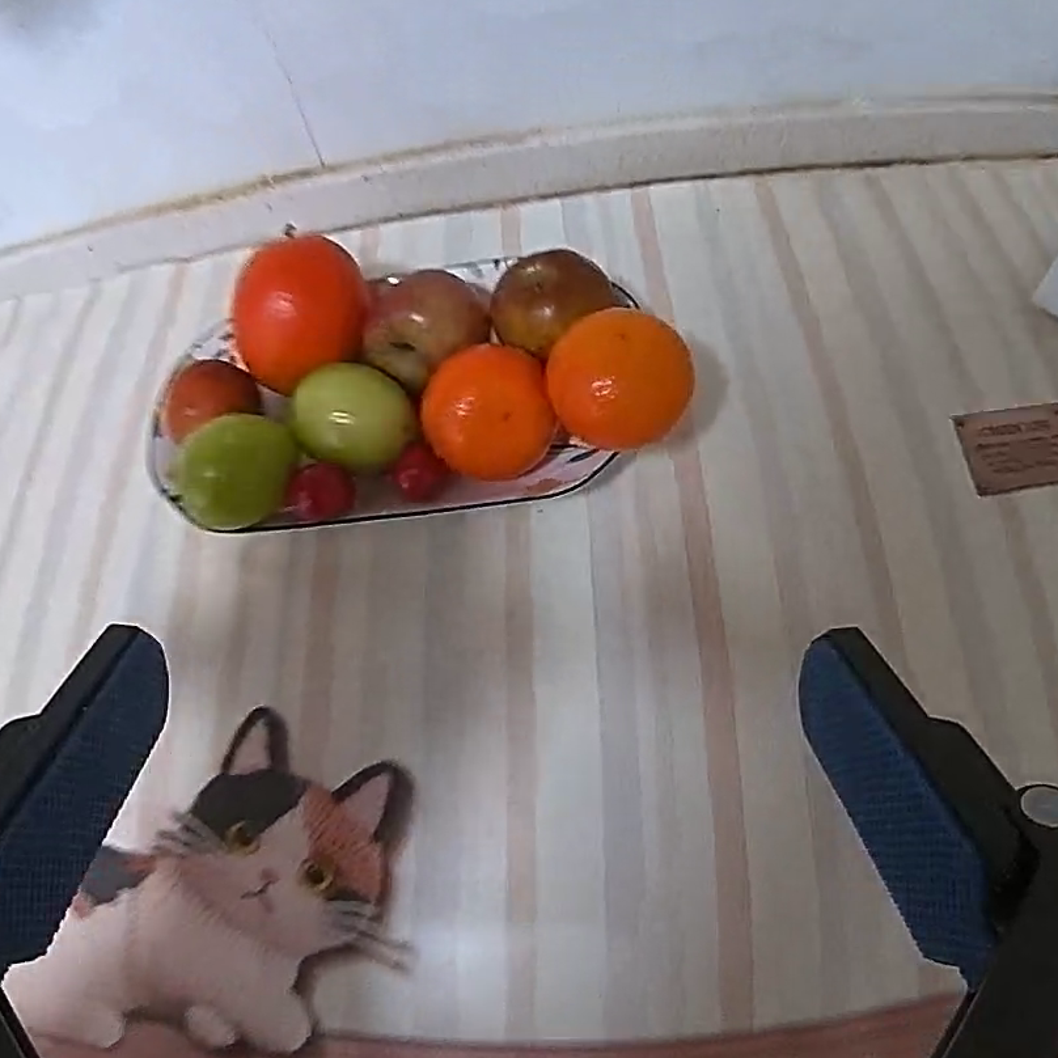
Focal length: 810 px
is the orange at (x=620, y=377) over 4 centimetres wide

yes

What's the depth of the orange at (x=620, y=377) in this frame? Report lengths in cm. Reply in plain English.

The z-distance from the camera to the orange at (x=620, y=377) is 34.2 centimetres.

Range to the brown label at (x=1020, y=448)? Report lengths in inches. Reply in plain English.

The distance between the lens and the brown label at (x=1020, y=448) is 14.0 inches.

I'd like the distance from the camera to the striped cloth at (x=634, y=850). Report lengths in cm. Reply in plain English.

From the lens, the striped cloth at (x=634, y=850) is about 29.1 centimetres away.

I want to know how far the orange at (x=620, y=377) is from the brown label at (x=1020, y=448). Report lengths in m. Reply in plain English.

distance from the orange at (x=620, y=377) to the brown label at (x=1020, y=448) is roughly 0.226 metres

